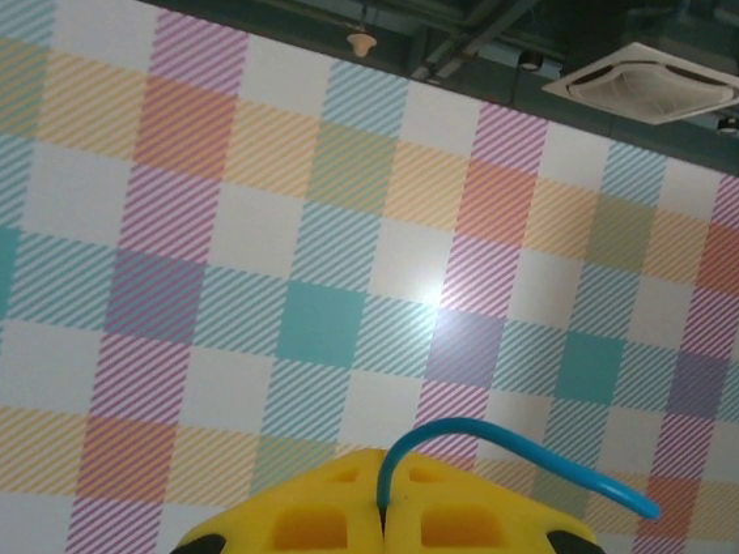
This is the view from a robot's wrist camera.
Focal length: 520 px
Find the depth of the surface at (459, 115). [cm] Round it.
58 cm
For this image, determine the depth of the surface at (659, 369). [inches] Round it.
26 in
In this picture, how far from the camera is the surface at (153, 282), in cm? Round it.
53 cm
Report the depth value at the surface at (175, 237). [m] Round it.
0.53 m
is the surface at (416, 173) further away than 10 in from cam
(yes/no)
yes
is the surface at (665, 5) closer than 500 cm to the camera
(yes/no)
yes
